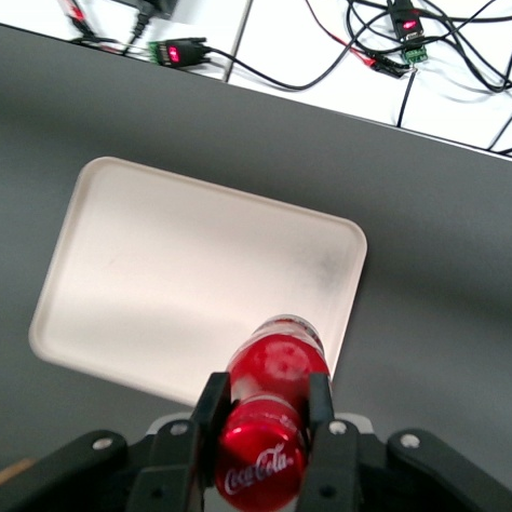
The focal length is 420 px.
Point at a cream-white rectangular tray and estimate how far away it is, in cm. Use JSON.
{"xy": [172, 264], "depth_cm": 53.0}
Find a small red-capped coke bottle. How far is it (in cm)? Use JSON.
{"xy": [260, 460], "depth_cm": 11.2}
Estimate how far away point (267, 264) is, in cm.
52.4
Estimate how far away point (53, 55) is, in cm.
56.4
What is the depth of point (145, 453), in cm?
10.0
